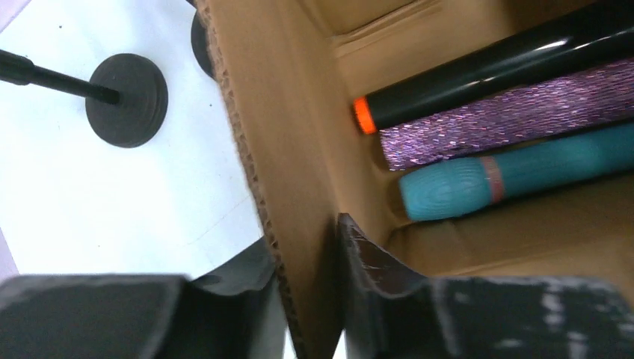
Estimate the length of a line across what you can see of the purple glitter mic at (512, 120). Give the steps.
Real size: about 3.8 cm
Edge pixels: (505, 93), (518, 142)
Size in the image = sqrt((518 - 505)^2 + (142 - 93)^2) = 51 px
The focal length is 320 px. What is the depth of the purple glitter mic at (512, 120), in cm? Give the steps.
Distance = focal length * real size / size in the image = 320 * 3.8 / 51 = 23.8 cm
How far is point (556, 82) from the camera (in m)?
0.23
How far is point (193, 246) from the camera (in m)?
0.36
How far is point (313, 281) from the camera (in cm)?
10.1
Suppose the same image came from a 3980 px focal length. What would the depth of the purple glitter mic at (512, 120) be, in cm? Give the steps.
Distance = focal length * real size / size in the image = 3980 * 3.8 / 51 = 296.5 cm
